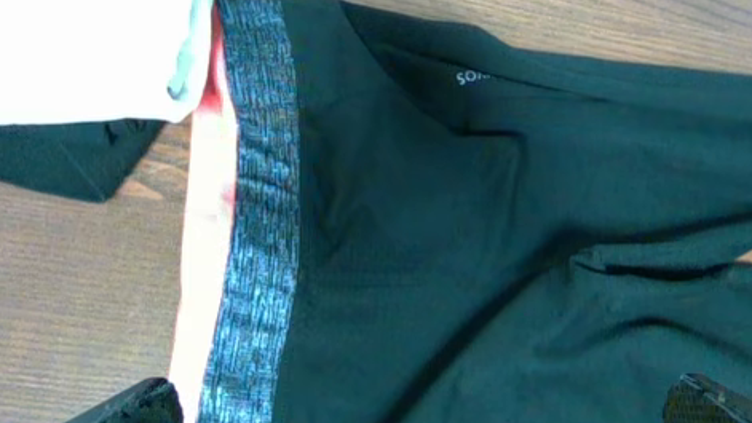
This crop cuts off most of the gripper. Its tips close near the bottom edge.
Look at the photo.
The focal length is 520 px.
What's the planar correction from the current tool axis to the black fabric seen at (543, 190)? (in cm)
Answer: Right by 7.5 cm and down by 5.6 cm
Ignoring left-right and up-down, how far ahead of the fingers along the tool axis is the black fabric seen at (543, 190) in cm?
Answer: 23.6 cm
